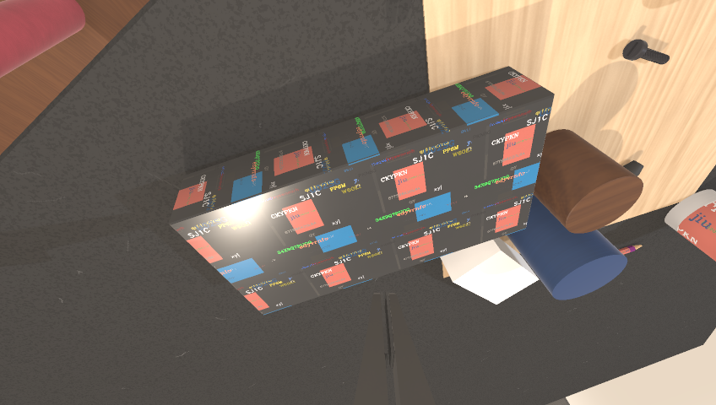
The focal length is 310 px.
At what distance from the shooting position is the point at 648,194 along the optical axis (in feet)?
1.018

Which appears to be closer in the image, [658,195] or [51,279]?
[51,279]

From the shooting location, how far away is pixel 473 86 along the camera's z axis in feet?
0.586

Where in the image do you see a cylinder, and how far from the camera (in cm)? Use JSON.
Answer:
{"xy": [583, 183], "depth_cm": 19.4}

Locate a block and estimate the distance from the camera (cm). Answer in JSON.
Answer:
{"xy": [490, 270], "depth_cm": 28.1}

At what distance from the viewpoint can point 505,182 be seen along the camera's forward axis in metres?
0.190

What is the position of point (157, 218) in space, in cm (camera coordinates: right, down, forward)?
(-13.4, 1.1, 20.7)

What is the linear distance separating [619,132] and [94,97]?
1.131 feet

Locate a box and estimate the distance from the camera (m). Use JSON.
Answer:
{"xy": [371, 191], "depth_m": 0.172}

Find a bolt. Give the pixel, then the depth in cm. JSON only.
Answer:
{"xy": [642, 51], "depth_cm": 18.5}

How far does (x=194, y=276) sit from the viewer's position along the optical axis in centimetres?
25.2

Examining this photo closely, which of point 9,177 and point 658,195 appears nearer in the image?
point 9,177

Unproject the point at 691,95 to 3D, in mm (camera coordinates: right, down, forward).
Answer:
(250, -80, 233)

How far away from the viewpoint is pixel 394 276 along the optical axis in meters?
0.315

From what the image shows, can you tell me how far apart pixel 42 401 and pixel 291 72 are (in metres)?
0.445

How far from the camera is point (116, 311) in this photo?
0.857 ft

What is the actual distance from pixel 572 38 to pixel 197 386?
0.504m

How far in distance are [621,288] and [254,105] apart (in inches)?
22.49

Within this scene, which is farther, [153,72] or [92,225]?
[92,225]

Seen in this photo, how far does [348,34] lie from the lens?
0.516ft

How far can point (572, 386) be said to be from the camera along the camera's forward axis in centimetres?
89.3
